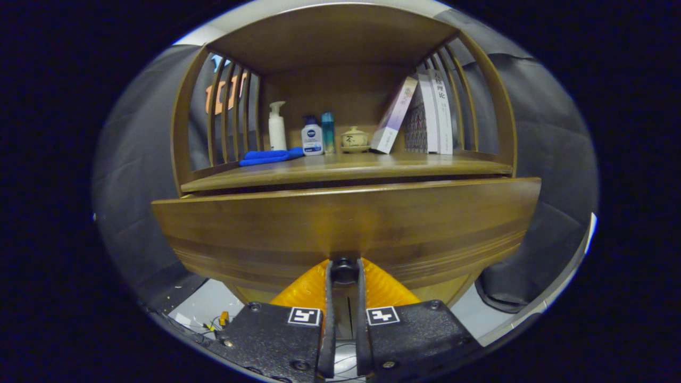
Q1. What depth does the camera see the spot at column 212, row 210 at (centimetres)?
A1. Relative to the camera, the spot at column 212, row 210 sits at a depth of 13.7 centimetres.

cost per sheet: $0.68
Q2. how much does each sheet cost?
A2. each sheet costs $0.68.

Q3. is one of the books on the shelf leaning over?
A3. yes, it's tilted

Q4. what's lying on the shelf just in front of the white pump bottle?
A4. a blue cloth

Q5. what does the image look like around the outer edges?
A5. black, with a round fisheye view

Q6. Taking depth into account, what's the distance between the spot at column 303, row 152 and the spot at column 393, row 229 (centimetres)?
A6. Measured in 3D, the distance from the spot at column 303, row 152 to the spot at column 393, row 229 is 41.2 centimetres.

